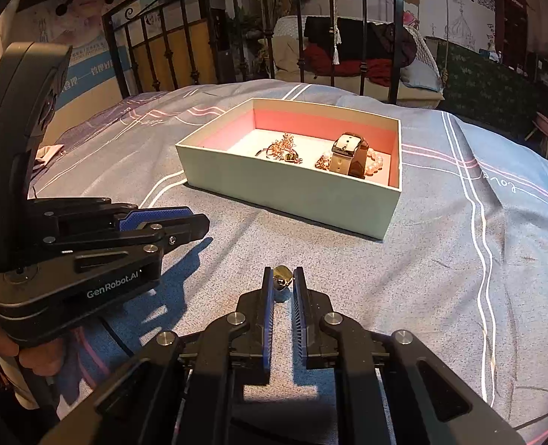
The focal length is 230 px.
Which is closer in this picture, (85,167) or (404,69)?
(85,167)

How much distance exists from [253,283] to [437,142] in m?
0.321

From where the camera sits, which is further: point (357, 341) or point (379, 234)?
point (379, 234)

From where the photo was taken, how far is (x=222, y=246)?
0.551ft

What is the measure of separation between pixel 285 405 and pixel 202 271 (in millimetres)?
103

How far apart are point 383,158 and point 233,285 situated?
8.63 inches

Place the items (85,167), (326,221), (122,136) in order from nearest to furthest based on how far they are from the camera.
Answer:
(326,221) < (85,167) < (122,136)

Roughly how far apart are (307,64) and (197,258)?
1.378 m

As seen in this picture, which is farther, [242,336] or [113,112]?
[113,112]

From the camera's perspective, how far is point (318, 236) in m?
0.170

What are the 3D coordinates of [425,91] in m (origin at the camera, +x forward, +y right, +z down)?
(0.945, 0.861, -0.740)

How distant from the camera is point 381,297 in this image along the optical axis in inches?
5.00

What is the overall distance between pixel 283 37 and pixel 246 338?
1.693 m

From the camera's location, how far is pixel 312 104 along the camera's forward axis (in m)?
0.256

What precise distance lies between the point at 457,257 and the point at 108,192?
0.368 metres

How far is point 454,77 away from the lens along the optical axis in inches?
51.41

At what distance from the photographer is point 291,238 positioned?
17.0cm

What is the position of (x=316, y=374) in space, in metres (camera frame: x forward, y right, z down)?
(0.101, 0.022, 0.080)

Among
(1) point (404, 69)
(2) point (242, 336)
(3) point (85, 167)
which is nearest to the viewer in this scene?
(2) point (242, 336)

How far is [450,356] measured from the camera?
8.7cm

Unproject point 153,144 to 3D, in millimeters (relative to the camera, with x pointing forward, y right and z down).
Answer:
(303, -185, -117)

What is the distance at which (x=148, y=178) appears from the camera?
23.9 centimetres

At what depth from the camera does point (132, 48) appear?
0.707 meters
